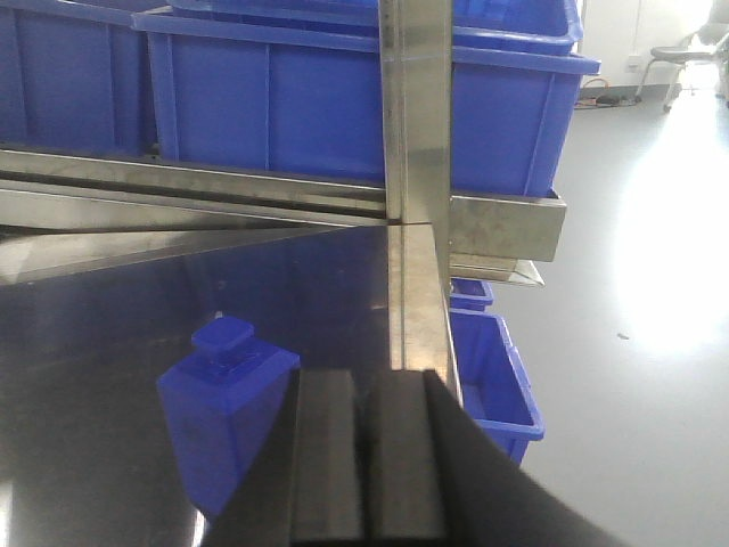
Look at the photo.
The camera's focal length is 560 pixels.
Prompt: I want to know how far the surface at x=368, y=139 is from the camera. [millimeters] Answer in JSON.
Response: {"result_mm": 604}

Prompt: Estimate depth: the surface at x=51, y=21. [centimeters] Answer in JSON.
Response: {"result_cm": 61.5}

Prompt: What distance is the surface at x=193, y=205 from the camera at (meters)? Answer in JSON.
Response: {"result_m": 0.584}

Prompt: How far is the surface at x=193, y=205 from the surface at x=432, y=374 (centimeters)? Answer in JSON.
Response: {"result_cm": 51.2}

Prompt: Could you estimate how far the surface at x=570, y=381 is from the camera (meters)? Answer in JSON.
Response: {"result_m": 1.421}

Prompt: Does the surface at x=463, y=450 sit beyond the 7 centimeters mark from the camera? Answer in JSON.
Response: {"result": true}

